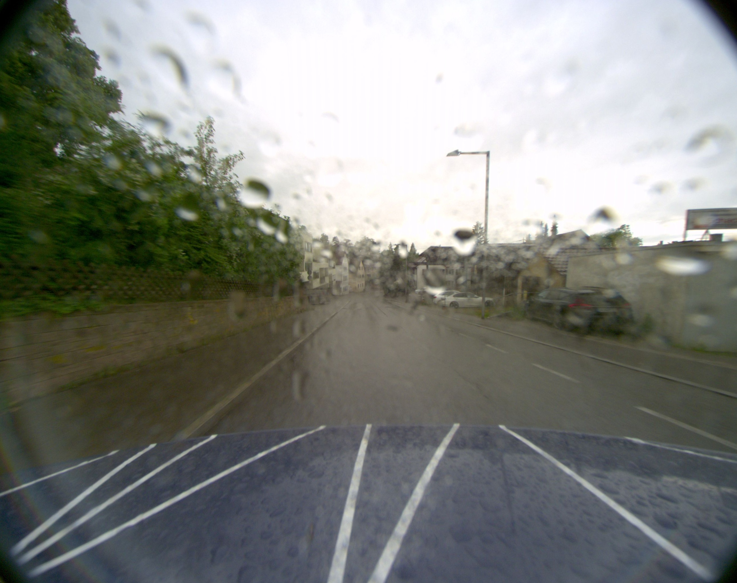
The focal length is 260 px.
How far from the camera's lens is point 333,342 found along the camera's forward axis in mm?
8829

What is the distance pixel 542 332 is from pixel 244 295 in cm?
1086

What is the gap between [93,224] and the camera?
15.7ft

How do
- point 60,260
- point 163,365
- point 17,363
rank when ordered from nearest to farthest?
point 17,363
point 60,260
point 163,365

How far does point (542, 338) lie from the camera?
8405mm

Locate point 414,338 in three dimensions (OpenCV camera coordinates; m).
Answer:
(1.54, 1.52, 9.02)

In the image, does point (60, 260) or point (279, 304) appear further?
point (279, 304)

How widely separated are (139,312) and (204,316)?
2.03m

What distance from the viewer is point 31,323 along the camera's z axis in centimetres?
338

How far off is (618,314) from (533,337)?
233 cm

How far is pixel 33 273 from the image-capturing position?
4034 mm

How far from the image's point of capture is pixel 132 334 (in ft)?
15.8

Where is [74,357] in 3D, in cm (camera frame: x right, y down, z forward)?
(-440, 93, 385)

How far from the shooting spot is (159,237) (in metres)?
6.21

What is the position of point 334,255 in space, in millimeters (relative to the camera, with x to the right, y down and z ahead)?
(-9801, -10791, 71224)

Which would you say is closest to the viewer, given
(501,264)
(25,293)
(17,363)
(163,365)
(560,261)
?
(17,363)

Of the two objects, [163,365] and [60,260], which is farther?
[163,365]

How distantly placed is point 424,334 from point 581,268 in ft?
25.9

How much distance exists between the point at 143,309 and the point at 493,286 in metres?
24.1

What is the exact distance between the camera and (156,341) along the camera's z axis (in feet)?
17.5

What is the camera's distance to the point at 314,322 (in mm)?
13474

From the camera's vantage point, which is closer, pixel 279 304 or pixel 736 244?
pixel 736 244

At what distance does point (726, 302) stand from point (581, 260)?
16.6 ft
